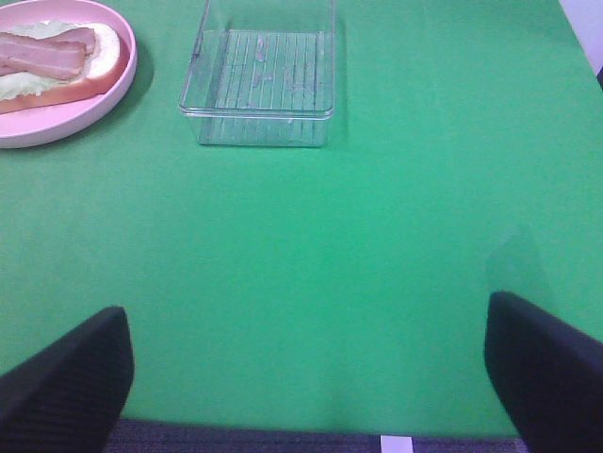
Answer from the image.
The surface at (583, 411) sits 8.4 centimetres from the camera.
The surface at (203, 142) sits 43.0 centimetres from the camera.
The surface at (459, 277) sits 35.8 centimetres from the camera.
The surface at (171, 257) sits 36.7 centimetres from the camera.
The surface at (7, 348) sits 32.8 centimetres from the camera.
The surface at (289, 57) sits 49.7 centimetres from the camera.
